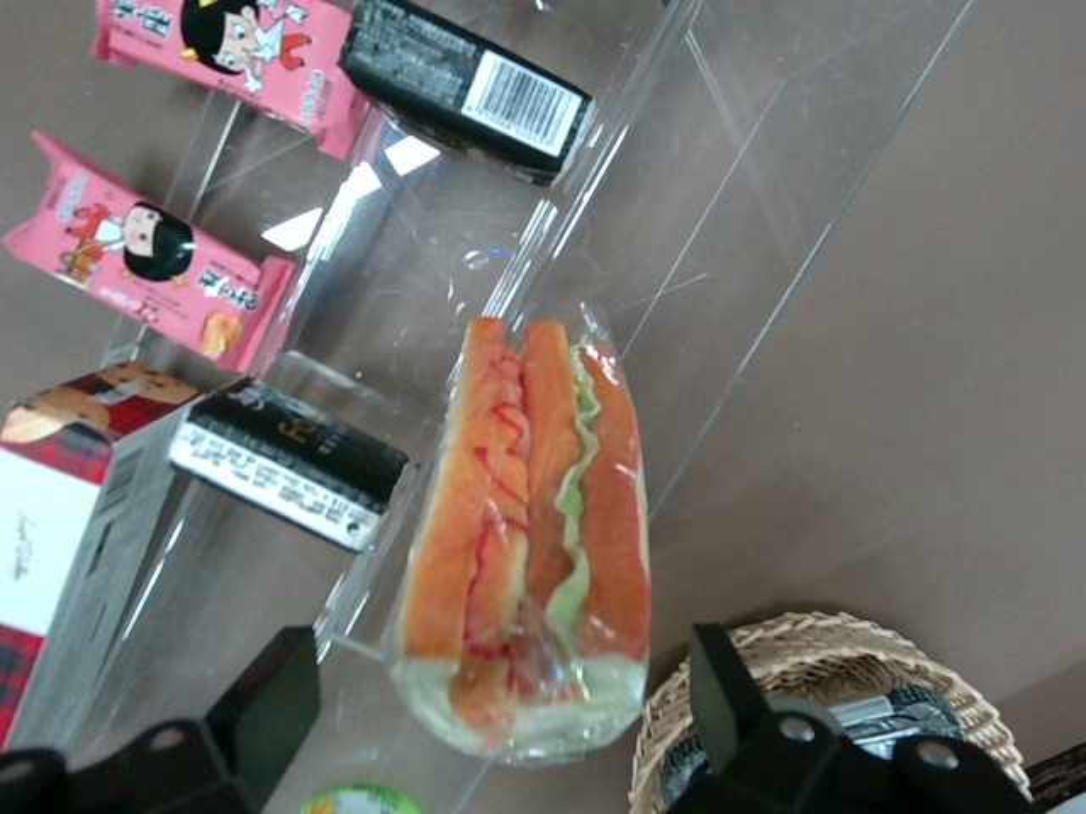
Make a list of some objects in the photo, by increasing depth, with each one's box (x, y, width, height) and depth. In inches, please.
- plastic wrapped sandwich bread: [389, 319, 261, 444], 4.8 in
- black snack package: [339, 0, 253, 185], 7.7 in
- black snack package: [170, 378, 237, 173], 8.9 in
- red plaid box: [0, 363, 197, 383], 10.0 in
- pink snack package: [92, 0, 276, 159], 10.3 in
- pink snack package: [3, 132, 292, 239], 10.8 in
- clear acrylic display stand: [10, 0, 961, 814], 13.4 in
- woven wicker basket: [630, 614, 398, 200], 14.4 in

